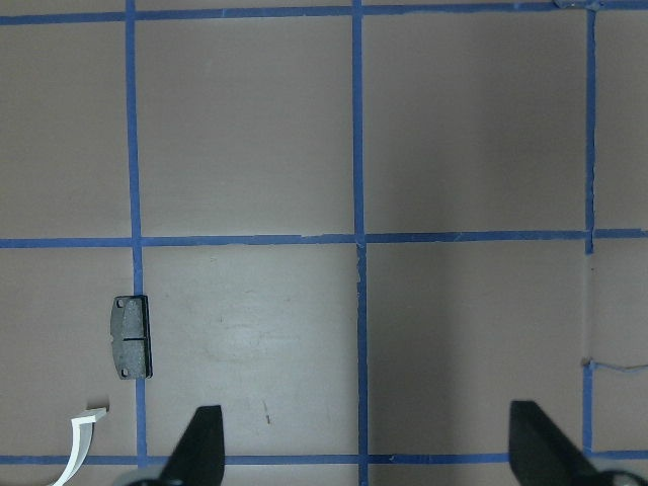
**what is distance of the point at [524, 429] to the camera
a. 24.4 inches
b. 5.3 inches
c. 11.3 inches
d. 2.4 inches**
b

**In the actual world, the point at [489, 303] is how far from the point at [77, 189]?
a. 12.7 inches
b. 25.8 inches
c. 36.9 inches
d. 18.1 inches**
d

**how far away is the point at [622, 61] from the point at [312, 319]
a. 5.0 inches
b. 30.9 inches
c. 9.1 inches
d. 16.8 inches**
d

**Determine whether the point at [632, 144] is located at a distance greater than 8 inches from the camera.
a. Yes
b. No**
a

